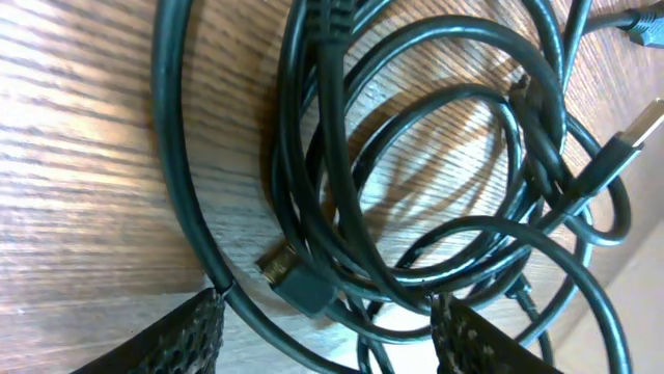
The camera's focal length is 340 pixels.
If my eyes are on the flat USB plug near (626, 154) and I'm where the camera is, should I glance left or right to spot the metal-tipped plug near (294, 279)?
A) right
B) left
B)

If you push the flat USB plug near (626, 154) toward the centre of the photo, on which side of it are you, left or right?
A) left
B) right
B)

